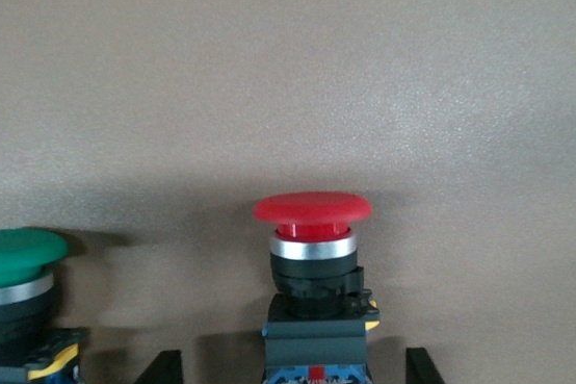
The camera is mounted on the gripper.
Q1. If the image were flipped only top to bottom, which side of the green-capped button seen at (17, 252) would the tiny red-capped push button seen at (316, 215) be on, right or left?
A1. right

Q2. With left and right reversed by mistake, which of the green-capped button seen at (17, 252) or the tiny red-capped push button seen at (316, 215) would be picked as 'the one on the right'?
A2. the green-capped button

